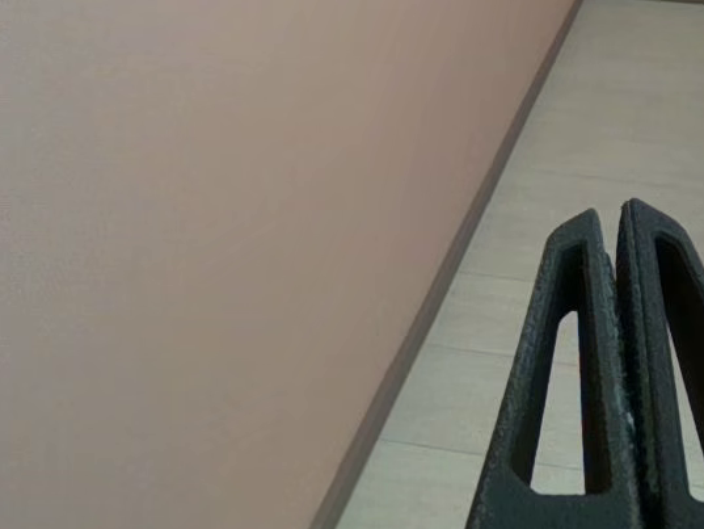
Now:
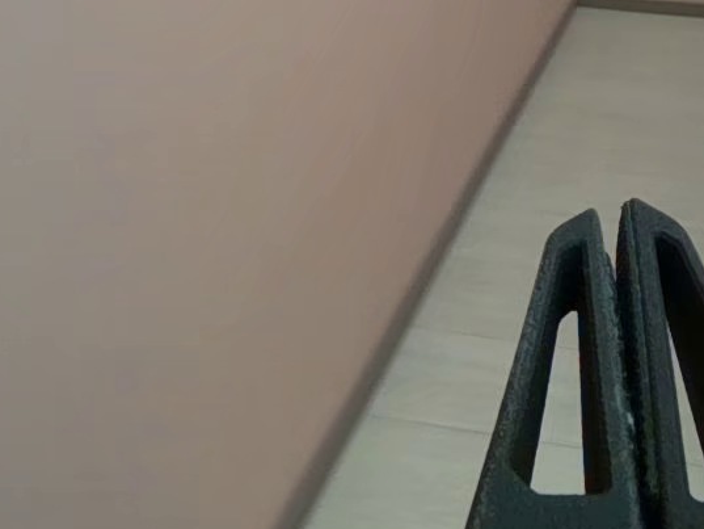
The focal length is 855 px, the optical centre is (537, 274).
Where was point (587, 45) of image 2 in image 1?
[600, 30]
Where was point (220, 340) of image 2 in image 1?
[327, 252]
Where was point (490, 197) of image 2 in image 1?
[519, 163]
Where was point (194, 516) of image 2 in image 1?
[305, 402]
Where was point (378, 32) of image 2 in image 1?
[438, 0]
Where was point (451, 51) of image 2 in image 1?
[490, 24]
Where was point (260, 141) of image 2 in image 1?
[357, 84]
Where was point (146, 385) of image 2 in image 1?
[280, 278]
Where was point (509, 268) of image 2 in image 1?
[541, 224]
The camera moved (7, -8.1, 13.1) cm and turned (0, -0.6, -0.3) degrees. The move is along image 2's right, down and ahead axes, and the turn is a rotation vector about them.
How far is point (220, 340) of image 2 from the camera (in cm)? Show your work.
Same point in image 1: (327, 252)
Lens distortion: small
With the camera's turn undone = (327, 252) rotated by (0, 0.6, 0.3) degrees = (337, 251)
Shift in x = 337 - 220 = 117 px
Pixels from centre = 337 - 537 = -200 px
Depth = (focal length × move right - pixels from centre × move ahead) / shift = (855 × 7 - (-200) × 13.1) / 117 = (5985 - (-2620)) / 117 = 8605 / 117 = 73.5 cm
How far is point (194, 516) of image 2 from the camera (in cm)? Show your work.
Same point in image 1: (305, 402)
Lens distortion: small
With the camera's turn undone = (305, 402) rotated by (0, 0.6, 0.3) degrees = (314, 400)
Shift in x = 314 - 194 = 120 px
Pixels from centre = 314 - 537 = -223 px
Depth = (focal length × move right - pixels from centre × move ahead) / shift = (855 × 7 - (-223) × 13.1) / 120 = (5985 - (-2921.3)) / 120 = 8906.3 / 120 = 74.2 cm
